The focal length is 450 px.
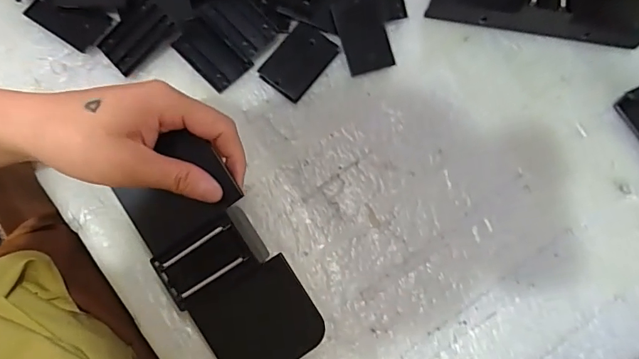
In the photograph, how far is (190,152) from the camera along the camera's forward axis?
0.872 ft

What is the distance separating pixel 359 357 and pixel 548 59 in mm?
270

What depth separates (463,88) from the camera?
36.8 centimetres

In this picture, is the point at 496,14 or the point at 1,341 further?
the point at 496,14

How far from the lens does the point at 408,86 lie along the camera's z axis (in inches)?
14.24

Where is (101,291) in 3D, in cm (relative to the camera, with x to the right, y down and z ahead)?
(-21.5, 11.1, 41.7)

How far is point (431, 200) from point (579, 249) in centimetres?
11.0

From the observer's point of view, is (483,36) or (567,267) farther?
(483,36)

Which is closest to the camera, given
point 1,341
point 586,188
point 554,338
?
point 1,341

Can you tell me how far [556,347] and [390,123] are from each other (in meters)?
0.193

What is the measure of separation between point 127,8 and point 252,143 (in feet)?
0.450

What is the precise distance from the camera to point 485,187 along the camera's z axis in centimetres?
34.6

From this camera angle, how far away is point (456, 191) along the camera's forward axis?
0.342 m

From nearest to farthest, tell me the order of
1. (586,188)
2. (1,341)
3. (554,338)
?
(1,341) < (554,338) < (586,188)

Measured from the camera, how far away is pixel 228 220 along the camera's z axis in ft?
0.862

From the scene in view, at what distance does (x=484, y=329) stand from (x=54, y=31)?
379 millimetres

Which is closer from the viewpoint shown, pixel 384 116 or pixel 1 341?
pixel 1 341

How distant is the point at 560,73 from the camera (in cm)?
37.9

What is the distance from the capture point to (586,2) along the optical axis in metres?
0.377

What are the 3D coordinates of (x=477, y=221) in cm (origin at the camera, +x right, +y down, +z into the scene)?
(11.2, 3.2, 34.0)

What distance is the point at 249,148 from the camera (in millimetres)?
330

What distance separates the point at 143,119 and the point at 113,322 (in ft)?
0.841

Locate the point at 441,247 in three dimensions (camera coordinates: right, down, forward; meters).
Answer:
(0.085, 0.050, 0.330)
